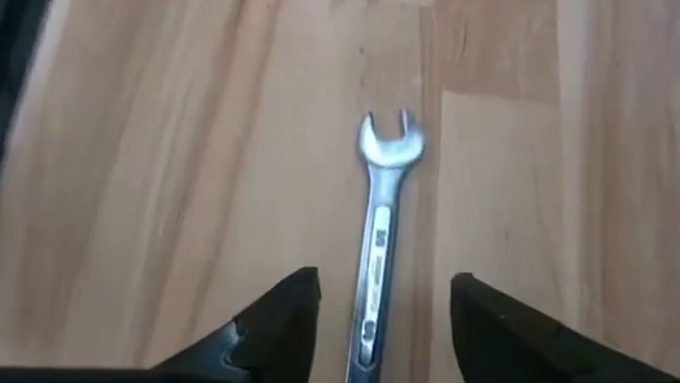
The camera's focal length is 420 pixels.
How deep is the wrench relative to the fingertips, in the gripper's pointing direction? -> The wrench: 3.9 centimeters.
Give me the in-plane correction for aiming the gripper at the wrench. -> Shift it 0.4 centimeters right and 2.5 centimeters up.
